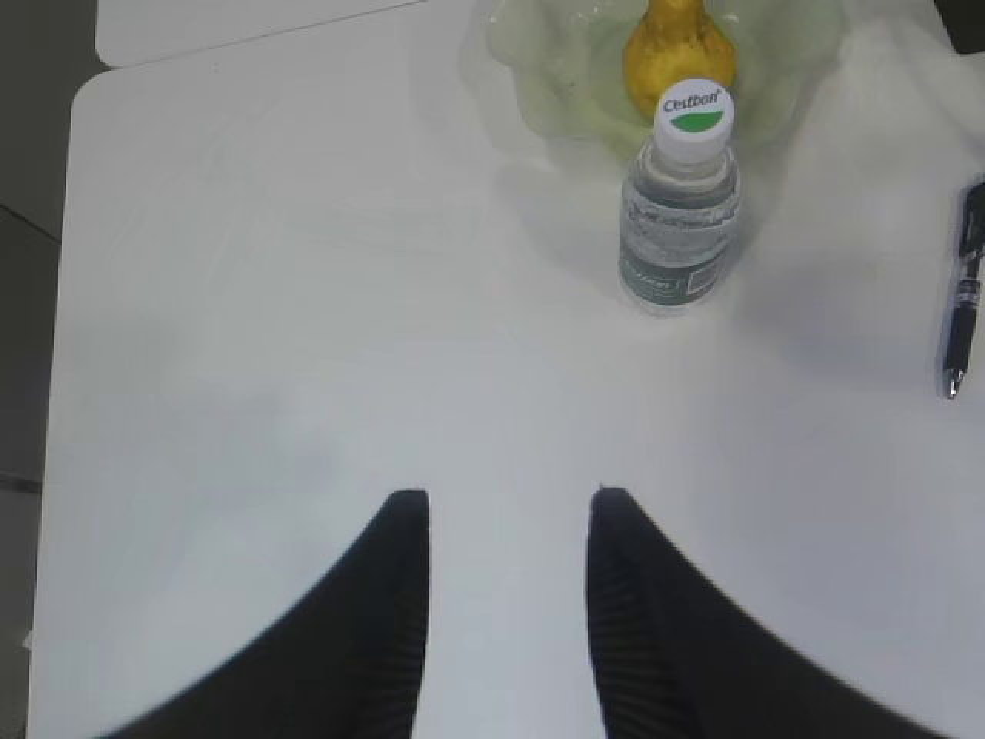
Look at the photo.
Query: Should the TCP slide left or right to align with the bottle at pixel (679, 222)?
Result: The answer is right.
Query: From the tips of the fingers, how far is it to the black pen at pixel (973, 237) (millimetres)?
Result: Approximately 441 millimetres.
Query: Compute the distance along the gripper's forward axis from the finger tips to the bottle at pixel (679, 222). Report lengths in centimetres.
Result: Estimated 25.8 centimetres.
